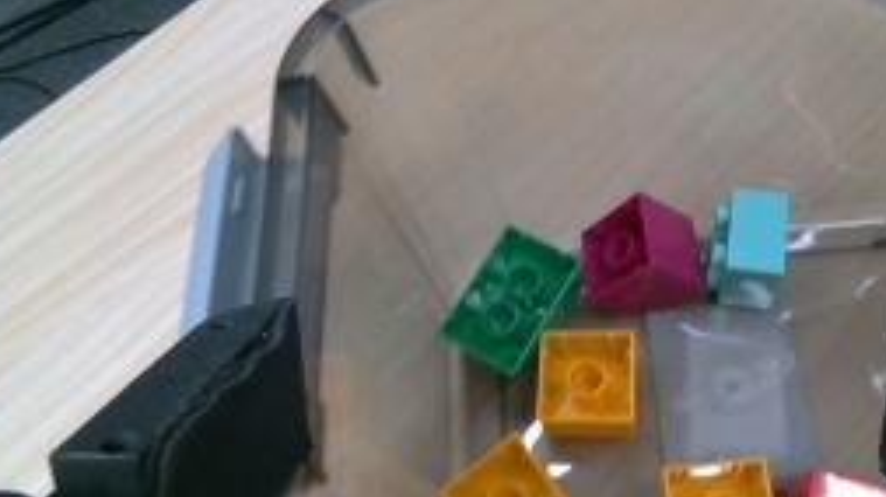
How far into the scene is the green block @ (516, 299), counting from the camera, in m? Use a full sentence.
The camera sees the green block @ (516, 299) at a depth of 0.272 metres.
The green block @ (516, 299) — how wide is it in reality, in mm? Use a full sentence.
The breadth of the green block @ (516, 299) is about 32 millimetres.
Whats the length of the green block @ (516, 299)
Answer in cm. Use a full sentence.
The physical length of the green block @ (516, 299) comes to roughly 4.9 centimetres.
